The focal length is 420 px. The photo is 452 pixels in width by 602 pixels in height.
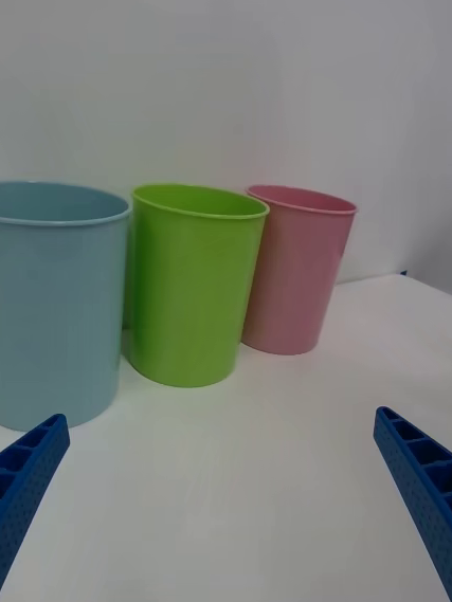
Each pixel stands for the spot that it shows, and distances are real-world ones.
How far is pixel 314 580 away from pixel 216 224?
1.070 feet

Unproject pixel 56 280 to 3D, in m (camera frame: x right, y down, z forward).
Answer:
(-0.143, -0.017, 0.350)

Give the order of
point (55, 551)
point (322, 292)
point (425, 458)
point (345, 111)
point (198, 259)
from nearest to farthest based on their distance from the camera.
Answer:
point (425, 458) → point (55, 551) → point (198, 259) → point (322, 292) → point (345, 111)

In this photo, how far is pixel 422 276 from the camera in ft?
3.84

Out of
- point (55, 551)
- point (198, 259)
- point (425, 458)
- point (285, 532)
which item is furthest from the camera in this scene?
point (198, 259)

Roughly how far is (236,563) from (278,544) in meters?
0.04

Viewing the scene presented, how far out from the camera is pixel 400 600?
0.31 meters

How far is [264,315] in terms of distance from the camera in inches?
23.80

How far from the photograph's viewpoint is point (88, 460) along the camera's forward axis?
380 mm

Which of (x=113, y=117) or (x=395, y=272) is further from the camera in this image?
(x=395, y=272)

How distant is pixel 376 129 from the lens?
80.2 centimetres

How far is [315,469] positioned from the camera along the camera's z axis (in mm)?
419

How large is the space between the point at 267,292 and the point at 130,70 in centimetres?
32.8

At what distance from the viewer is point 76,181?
1.674 ft

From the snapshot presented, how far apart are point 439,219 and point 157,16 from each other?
0.90 metres

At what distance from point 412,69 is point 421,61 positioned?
28mm

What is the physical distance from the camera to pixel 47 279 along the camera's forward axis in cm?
34.6

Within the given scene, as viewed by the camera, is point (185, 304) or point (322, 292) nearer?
point (185, 304)

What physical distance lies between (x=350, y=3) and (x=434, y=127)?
0.39 meters

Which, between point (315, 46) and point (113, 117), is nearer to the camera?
point (113, 117)

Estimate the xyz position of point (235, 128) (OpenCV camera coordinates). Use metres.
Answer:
(0.014, -0.255, 0.616)

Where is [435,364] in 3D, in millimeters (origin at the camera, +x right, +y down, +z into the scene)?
(337, 102, 665)

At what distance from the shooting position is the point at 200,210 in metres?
0.57
